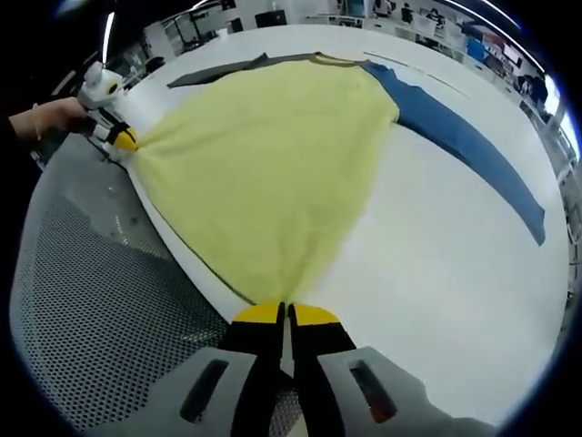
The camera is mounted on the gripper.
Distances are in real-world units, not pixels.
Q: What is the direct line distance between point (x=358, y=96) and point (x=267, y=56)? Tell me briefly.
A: Around 0.318 metres, point to point.
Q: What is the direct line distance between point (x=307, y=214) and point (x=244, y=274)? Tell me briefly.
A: Around 0.064 metres, point to point.
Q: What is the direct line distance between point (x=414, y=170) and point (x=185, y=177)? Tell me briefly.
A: Around 0.236 metres, point to point.
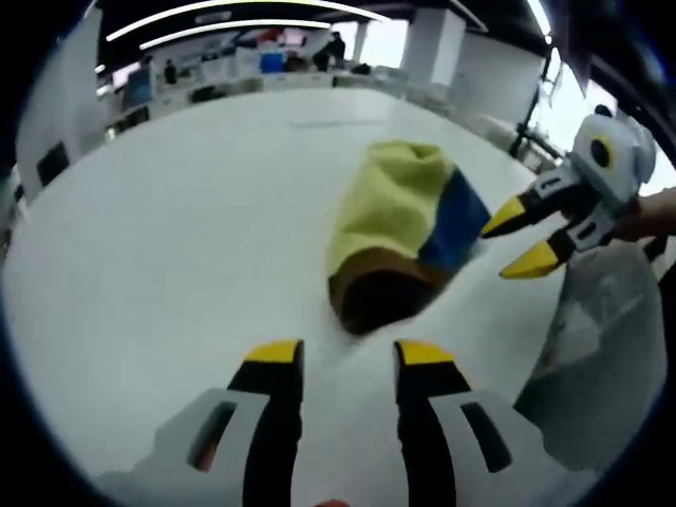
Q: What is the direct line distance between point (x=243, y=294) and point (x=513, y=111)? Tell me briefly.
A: Around 5.120 metres, point to point.
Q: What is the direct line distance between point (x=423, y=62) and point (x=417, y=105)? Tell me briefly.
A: Around 1.347 metres, point to point.
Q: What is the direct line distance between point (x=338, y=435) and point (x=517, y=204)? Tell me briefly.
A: Around 0.225 metres, point to point.
